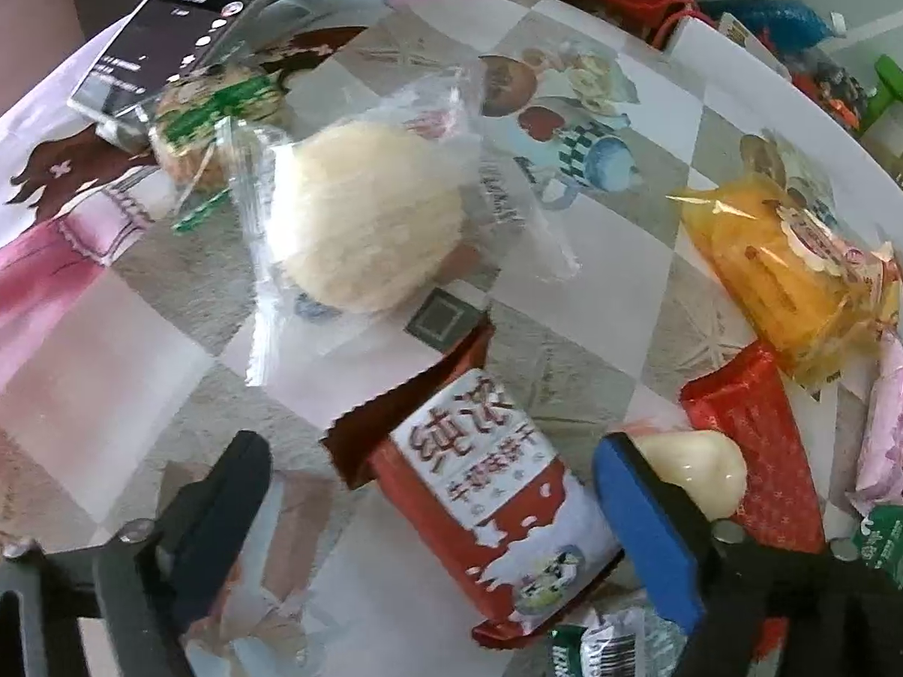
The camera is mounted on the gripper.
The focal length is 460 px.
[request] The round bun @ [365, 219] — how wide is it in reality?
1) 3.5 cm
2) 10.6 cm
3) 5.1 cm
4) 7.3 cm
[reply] 3
